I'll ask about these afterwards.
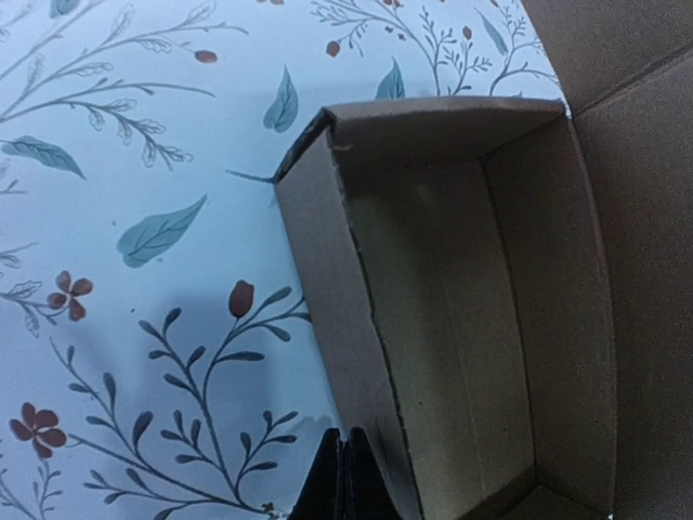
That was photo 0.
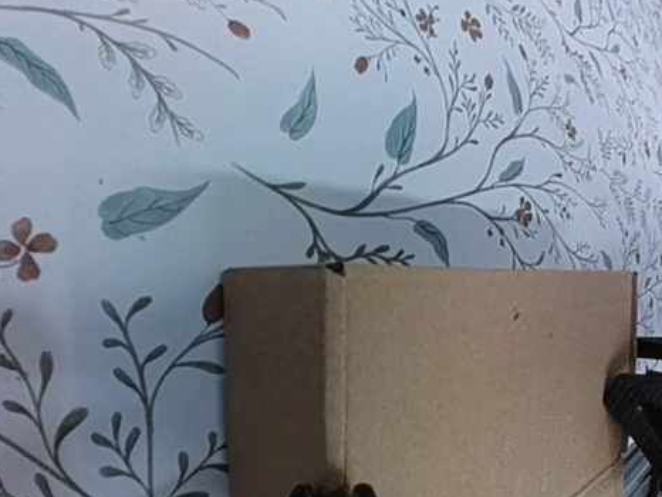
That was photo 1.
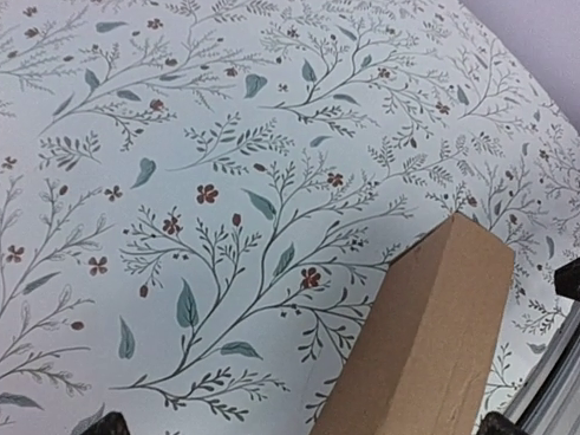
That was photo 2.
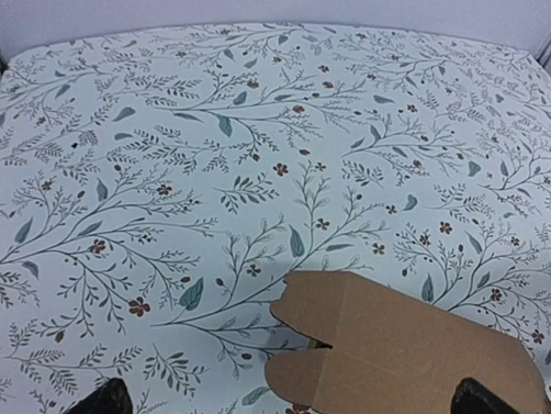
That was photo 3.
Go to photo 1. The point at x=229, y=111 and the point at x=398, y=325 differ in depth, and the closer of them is the point at x=398, y=325.
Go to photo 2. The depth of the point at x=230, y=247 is 276 mm.
